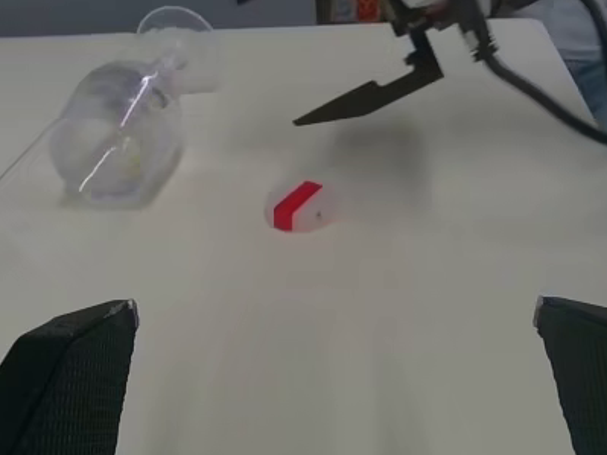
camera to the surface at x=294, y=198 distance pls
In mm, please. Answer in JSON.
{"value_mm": 328}
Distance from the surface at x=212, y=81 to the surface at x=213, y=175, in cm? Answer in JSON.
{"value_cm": 14.0}
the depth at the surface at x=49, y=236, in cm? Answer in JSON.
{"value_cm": 33.5}
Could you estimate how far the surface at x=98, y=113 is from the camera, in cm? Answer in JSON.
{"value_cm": 33.6}
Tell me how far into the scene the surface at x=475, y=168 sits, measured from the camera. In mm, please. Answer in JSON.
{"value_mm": 361}
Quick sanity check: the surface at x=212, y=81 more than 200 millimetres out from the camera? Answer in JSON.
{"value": true}
